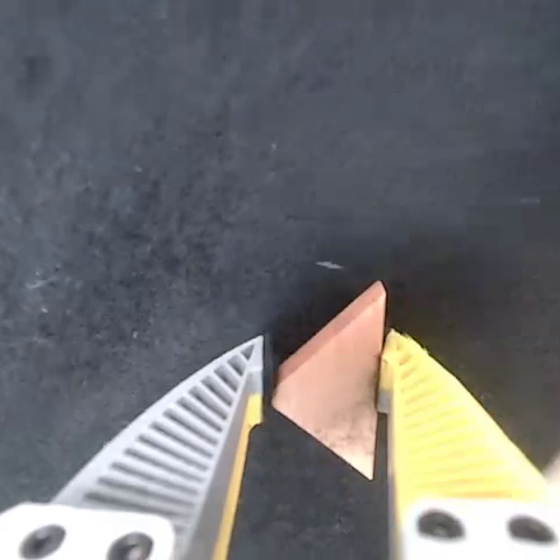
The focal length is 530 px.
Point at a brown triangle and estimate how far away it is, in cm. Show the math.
Pixel: (334, 386)
Opposite edges: (277, 372), (377, 380)
Apparent span = √((377 − 277)² + (380 − 372)²) = 100 px
Actual span ≈ 2.3 cm
Distance = focal length × actual span ÷ apparent span = 530 × 2.3 ÷ 100 = 12.2 cm
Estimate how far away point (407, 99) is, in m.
0.10
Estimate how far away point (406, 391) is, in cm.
10.6
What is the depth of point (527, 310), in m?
0.12
